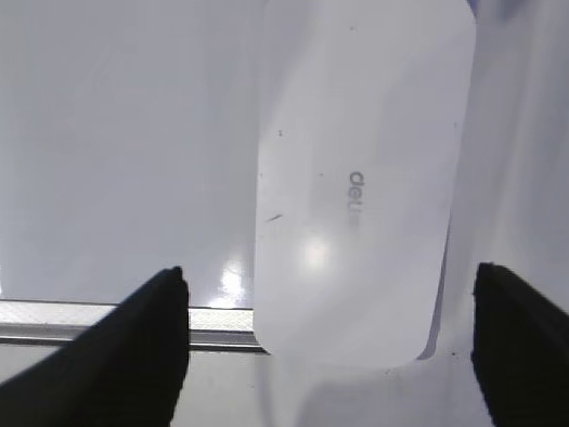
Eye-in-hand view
Tell me how much farther the gripper must advance to line up with the eraser located at (360,165).

I'd say 5.2 centimetres.

Before grasping the eraser located at (360,165), what lateral and vertical alignment move is needed?

Shift 1.0 centimetres right and 1.2 centimetres up.

